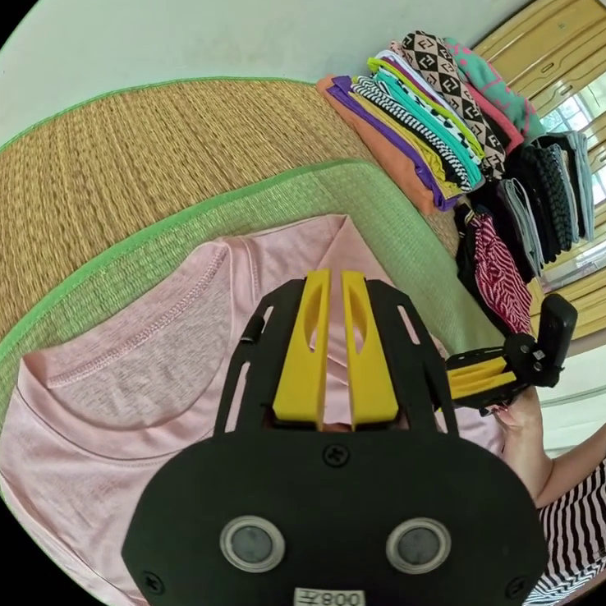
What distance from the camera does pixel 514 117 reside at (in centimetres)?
33.8

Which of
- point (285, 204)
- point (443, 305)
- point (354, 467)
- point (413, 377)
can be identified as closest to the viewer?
point (354, 467)

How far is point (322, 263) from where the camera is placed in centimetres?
24.1

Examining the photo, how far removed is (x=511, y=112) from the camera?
332mm

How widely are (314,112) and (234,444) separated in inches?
19.39

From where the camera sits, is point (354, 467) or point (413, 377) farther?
point (413, 377)

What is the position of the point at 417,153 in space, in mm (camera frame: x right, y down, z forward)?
(199, -268, 326)

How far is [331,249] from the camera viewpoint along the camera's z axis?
25.0 cm

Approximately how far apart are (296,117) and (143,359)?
405 millimetres

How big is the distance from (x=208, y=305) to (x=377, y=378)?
15.4cm

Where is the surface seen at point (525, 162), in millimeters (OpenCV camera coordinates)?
(692, -436, 414)

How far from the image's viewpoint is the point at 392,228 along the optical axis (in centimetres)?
32.7

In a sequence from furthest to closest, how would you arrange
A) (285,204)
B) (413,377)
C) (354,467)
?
(285,204), (413,377), (354,467)

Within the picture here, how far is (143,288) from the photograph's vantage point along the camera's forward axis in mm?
164

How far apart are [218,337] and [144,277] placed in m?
0.077

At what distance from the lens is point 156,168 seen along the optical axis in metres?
0.189

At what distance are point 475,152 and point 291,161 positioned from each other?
32.4cm

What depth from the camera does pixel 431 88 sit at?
26.1cm

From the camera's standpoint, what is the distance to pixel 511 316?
40.3 cm

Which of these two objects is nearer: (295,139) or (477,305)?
(295,139)

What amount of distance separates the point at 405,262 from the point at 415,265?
2.5cm

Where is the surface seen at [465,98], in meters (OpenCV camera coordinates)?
(0.268, -0.349, 0.229)

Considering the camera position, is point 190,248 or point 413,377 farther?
point 190,248
